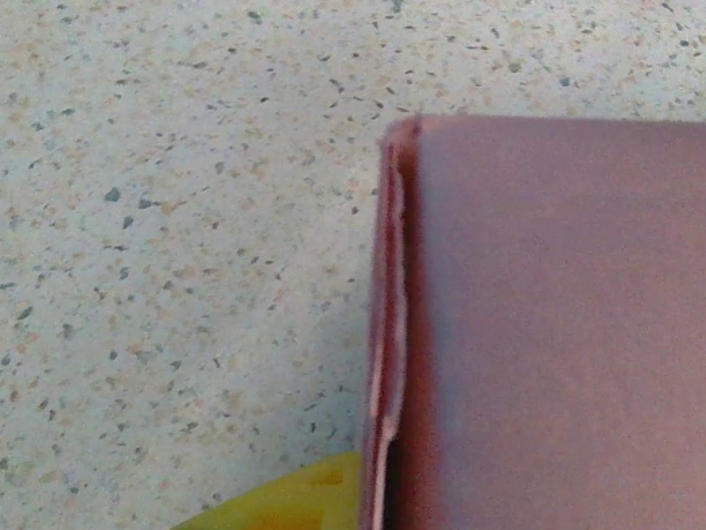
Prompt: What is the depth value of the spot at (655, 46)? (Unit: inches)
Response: Around 7.1in.

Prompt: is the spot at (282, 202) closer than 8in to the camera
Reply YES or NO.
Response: YES

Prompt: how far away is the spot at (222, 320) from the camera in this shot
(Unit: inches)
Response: Approximately 5.5in.

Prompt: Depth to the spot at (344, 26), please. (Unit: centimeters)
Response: 17.1cm or so.

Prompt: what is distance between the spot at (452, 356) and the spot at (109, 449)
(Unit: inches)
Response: Roughly 4.6in.

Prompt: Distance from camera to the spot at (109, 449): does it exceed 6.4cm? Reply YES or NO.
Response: YES

